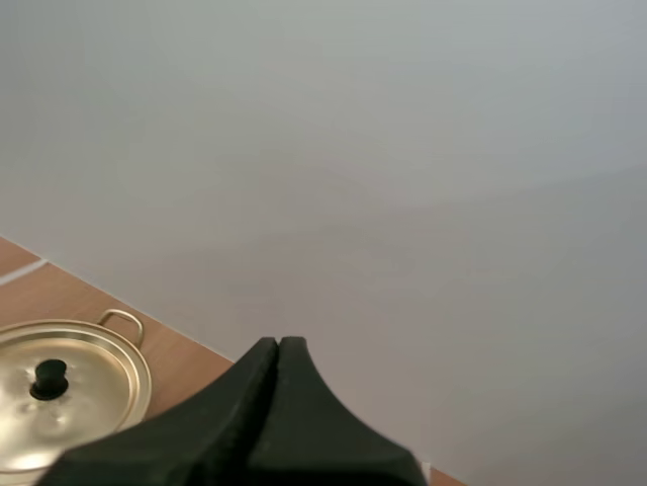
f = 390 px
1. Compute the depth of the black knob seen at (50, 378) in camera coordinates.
approximately 12.8 in
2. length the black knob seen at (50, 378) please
approximately 1.3 in
